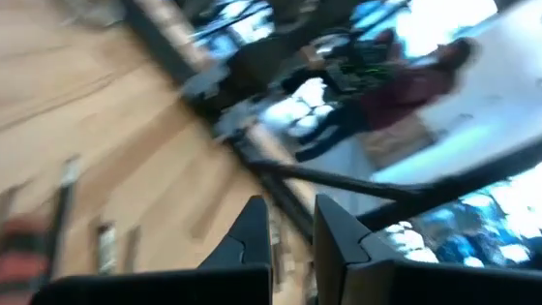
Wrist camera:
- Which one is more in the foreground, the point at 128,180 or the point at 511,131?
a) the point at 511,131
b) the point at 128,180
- b
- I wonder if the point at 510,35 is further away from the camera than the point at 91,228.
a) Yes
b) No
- a
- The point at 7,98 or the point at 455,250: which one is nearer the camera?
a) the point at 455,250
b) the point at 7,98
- b
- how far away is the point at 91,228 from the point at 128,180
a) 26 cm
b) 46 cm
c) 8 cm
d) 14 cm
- c
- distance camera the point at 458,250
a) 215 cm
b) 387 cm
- b
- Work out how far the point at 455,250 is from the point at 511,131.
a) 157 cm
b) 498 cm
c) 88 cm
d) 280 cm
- a
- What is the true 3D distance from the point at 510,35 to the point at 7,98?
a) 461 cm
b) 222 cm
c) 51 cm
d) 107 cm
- a
